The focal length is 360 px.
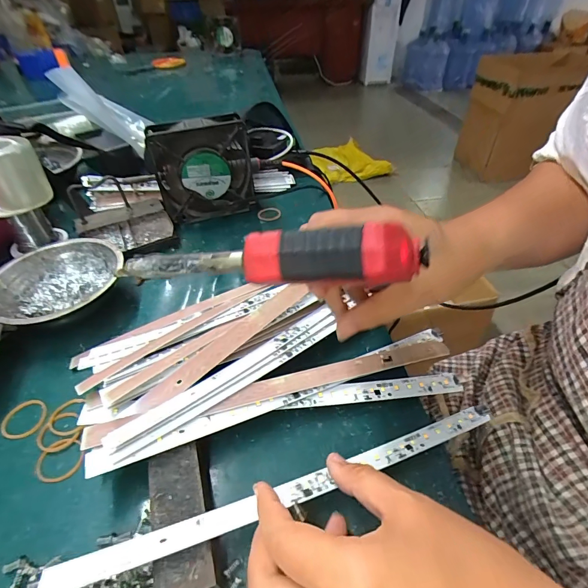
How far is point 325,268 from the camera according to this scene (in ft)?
0.589

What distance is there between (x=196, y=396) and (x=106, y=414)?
0.064 meters

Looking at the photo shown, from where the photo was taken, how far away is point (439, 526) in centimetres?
16.6

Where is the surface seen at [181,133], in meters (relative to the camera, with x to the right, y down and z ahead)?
(-0.132, -0.190, 0.423)

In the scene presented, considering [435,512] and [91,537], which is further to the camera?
[91,537]

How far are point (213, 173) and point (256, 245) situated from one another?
311 mm

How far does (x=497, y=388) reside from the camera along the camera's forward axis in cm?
31.0

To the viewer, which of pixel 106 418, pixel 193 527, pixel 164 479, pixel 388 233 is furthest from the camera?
pixel 106 418

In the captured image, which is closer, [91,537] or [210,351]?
[91,537]

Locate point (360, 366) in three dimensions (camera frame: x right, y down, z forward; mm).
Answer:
(53, 58, 290)

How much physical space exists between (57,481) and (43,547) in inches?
1.58

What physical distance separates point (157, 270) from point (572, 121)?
0.340m

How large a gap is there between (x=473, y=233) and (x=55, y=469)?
0.337 metres

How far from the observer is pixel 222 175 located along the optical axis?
0.466 metres

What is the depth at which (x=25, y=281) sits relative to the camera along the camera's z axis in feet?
1.268

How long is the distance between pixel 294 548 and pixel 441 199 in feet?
6.844

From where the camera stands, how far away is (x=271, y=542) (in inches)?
6.81

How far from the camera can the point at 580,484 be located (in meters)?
0.234

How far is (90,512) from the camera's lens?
23.3cm

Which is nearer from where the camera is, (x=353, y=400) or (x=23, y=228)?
(x=353, y=400)

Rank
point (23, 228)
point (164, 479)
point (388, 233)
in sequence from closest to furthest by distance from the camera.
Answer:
point (388, 233), point (164, 479), point (23, 228)

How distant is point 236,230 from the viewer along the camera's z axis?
0.480 m

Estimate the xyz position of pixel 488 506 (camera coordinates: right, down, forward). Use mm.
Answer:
(144, 157, 266)
